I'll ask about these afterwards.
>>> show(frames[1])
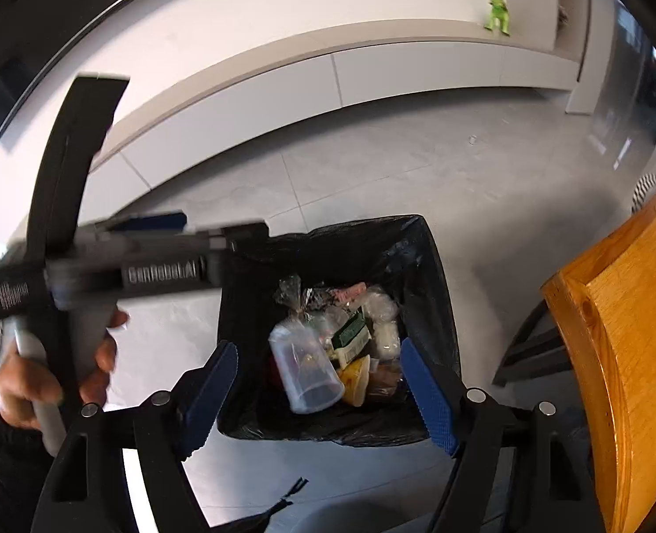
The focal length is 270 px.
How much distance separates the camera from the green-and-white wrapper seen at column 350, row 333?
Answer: 487 mm
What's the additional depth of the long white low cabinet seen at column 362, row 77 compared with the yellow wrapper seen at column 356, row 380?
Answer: 150 mm
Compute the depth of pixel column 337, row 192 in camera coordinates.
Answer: 736 mm
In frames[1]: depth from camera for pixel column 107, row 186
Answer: 590 mm
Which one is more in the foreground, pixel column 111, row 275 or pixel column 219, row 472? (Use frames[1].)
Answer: pixel column 111, row 275
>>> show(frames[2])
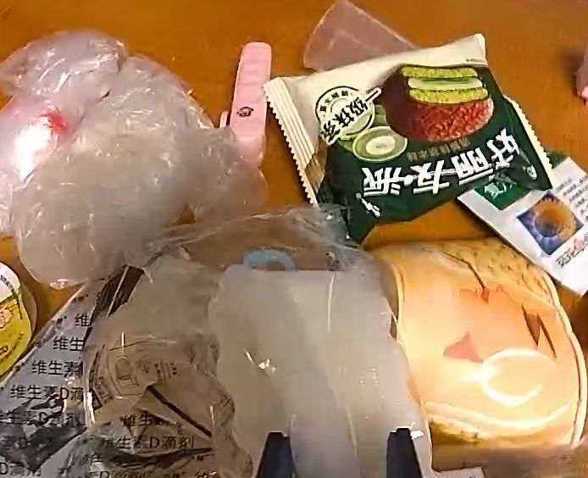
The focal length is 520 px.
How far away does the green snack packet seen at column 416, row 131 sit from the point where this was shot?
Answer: 206 mm
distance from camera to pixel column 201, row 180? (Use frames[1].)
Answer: 885 mm
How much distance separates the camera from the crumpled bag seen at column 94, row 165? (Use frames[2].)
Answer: 179 mm
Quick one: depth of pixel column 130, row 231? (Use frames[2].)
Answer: 179 mm
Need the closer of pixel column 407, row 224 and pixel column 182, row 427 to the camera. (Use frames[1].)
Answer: pixel column 182, row 427
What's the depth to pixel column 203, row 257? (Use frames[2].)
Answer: 164 mm
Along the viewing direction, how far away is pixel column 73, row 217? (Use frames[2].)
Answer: 172 mm
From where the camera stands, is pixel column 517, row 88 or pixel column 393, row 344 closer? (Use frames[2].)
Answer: pixel column 393, row 344
